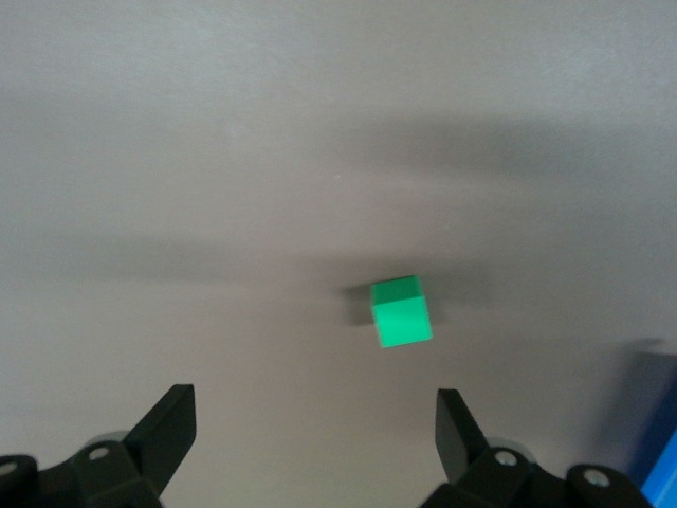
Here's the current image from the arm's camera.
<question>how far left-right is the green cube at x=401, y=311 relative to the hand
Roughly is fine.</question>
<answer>right: 2 in</answer>
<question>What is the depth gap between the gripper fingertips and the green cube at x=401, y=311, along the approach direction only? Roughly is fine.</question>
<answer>4 in</answer>
